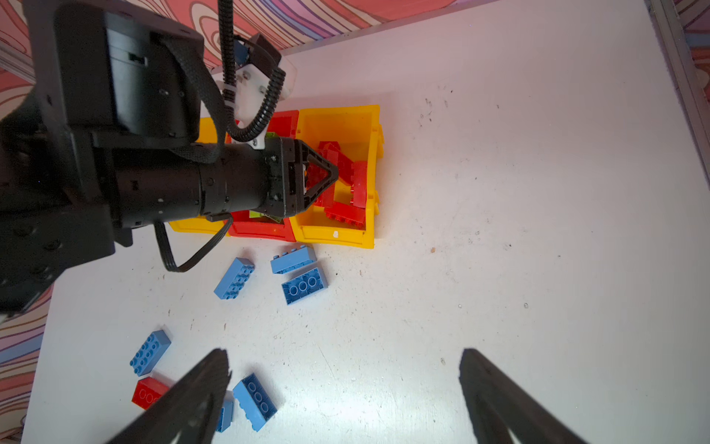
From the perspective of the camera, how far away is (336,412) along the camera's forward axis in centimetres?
34.8

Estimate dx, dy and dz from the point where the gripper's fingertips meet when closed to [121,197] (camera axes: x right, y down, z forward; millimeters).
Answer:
(-134, -64, 59)

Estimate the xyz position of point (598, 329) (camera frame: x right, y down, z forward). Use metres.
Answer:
(0.303, 0.120, 0.293)

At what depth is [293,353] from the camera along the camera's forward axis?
380 millimetres

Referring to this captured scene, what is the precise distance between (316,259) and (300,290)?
5.0 centimetres

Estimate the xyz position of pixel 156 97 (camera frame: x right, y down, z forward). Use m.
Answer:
(-0.100, -0.063, 0.135)

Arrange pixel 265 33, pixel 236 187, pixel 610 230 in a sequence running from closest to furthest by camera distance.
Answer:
pixel 236 187
pixel 610 230
pixel 265 33

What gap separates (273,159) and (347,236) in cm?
16.8

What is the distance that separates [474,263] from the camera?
0.340 m

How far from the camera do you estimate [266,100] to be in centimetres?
18.8

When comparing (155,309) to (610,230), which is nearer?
(610,230)

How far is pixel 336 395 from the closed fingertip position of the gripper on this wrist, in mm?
315

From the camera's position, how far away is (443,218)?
363mm

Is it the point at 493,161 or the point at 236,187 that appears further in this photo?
the point at 493,161

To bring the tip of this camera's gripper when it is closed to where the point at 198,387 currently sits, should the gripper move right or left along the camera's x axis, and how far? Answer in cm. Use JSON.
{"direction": "left", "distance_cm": 4.1}

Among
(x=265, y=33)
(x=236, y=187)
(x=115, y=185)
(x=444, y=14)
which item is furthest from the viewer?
(x=265, y=33)

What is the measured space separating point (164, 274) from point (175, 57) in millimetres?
457

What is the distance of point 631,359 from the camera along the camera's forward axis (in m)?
0.280

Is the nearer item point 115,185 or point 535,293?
point 115,185

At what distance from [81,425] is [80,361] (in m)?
0.105

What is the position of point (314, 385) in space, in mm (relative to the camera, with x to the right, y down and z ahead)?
(-40, 225, 363)

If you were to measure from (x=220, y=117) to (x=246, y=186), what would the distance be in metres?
0.061

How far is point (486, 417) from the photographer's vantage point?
0.082 metres

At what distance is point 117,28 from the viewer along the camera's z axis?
11.5 cm

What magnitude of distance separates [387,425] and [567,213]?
35.1cm

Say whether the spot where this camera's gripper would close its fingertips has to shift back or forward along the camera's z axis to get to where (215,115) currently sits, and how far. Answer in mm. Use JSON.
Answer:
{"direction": "forward", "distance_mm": 66}

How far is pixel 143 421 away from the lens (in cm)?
6.1
